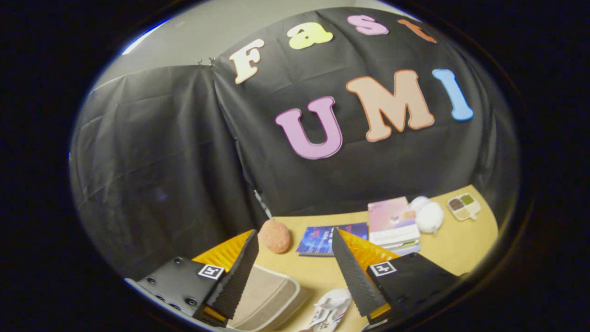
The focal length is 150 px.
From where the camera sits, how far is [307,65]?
57.3 cm

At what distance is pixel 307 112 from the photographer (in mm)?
678

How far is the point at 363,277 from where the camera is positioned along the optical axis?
0.059m

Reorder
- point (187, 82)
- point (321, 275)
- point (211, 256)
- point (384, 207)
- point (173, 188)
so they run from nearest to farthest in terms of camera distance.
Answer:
1. point (211, 256)
2. point (321, 275)
3. point (384, 207)
4. point (173, 188)
5. point (187, 82)

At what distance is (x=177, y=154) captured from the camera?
0.638 meters

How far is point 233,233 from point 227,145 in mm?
598

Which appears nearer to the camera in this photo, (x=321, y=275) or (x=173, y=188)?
(x=321, y=275)

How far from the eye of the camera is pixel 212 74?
0.806 meters

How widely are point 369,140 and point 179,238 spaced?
1.030 metres

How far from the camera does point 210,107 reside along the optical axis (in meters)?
0.822

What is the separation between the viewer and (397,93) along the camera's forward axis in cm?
46.0

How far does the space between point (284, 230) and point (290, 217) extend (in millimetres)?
208

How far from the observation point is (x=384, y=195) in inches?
26.08

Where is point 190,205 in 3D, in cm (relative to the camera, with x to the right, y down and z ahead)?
(-52.8, 21.8, 62.3)

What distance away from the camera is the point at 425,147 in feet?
1.623

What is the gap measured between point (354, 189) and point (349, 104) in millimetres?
468

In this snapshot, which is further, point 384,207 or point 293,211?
point 293,211

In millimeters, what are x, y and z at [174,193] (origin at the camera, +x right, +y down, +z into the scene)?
(-593, 146, 567)

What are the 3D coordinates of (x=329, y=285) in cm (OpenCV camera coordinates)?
(10.2, 41.1, 31.7)

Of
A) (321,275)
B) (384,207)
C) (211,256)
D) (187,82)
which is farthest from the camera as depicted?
(187,82)

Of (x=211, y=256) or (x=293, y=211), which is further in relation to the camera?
(x=293, y=211)

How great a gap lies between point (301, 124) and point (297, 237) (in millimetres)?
601

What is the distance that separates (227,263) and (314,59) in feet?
2.669
